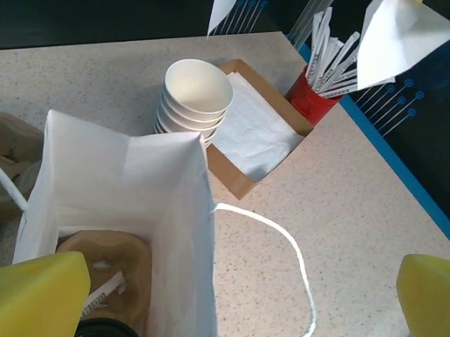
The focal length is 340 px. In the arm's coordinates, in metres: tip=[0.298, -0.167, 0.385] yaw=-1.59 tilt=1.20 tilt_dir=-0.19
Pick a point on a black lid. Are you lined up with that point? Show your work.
Black lid: pixel (100, 335)
Spot straight below the gripper: below the image
Error right in the image ≈ -0.018 m
Error up in the image ≈ 0.022 m
Image right, in the arm's axes = (cos(yaw), sin(yaw)) = (cos(-1.59), sin(-1.59)) = (-0.019, -1.000)
Image up, in the arm's axes = (-sin(yaw), cos(yaw)) = (1.000, -0.019)
Move = error right × image right + error up × image up = -0.018 × (-0.019, -1.000) + 0.022 × (1.000, -0.019) = (0.022, 0.018) m
New position = tip + move = (0.298, -0.167) + (0.022, 0.018) = (0.320, -0.149) m
Length of the move = √(0.022² + 0.018²) = 0.028 m
Lined up (within 0.02 m)? 0.028 ≥ 0.02, so no
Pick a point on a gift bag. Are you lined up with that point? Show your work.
Gift bag: pixel (104, 178)
Spot straight below the gripper: below the image
Error right in the image ≈ -0.049 m
Error up in the image ≈ 0.125 m
Image right, in the arm's axes = (cos(yaw), sin(yaw)) = (cos(-1.59), sin(-1.59)) = (-0.019, -1.000)
Image up, in the arm's axes = (-sin(yaw), cos(yaw)) = (1.000, -0.019)
Move = error right × image right + error up × image up = -0.049 × (-0.019, -1.000) + 0.125 × (1.000, -0.019) = (0.126, 0.047) m
New position = tip + move = (0.298, -0.167) + (0.126, 0.047) = (0.424, -0.120) m
Length of the move = √(0.126² + 0.047²) = 0.134 m
Lined up (within 0.02 m)? 0.134 ≥ 0.02, so no
